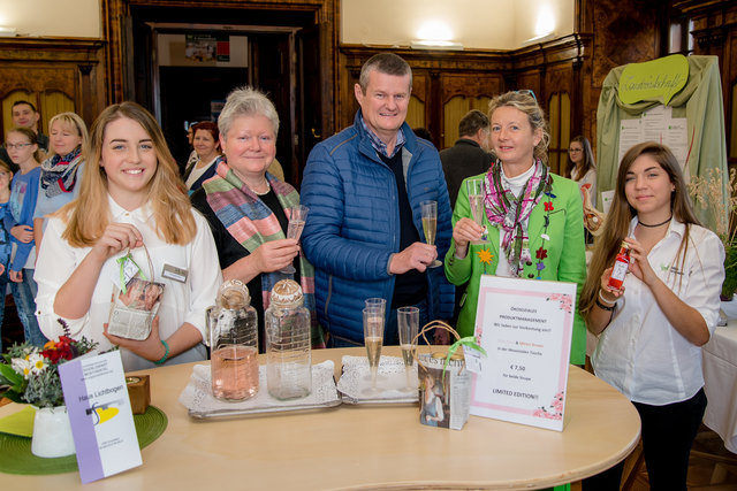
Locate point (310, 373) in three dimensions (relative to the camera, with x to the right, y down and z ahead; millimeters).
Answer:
(-160, 351, 1749)

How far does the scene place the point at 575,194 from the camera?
2389 millimetres

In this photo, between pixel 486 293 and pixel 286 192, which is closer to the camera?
pixel 486 293

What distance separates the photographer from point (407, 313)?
1.63 meters

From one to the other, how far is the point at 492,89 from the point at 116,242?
782cm

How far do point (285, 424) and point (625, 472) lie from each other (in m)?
2.15

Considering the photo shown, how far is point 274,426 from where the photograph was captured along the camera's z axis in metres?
1.59

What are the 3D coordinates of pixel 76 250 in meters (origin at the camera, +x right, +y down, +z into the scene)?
(-0.92, 0.01, 2.01)

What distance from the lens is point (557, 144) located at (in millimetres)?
8016

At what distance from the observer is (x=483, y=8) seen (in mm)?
8758

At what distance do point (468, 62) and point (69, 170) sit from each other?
5905mm

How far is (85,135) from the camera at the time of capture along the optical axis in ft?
15.1

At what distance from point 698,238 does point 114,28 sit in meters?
7.43

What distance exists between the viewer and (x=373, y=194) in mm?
2479

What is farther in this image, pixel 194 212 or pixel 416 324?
pixel 194 212

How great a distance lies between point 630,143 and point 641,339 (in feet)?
10.1

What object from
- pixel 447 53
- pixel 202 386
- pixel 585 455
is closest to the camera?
pixel 585 455

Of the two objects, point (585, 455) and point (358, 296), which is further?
point (358, 296)

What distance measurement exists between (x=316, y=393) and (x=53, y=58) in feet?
24.6

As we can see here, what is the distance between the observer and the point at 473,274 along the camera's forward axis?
2.42 metres

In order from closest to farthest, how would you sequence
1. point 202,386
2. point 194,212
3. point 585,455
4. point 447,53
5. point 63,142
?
point 585,455
point 202,386
point 194,212
point 63,142
point 447,53

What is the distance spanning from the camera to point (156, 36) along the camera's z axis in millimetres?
8602

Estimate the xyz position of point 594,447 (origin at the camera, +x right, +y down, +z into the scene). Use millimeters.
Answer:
(523, 469, 1472)
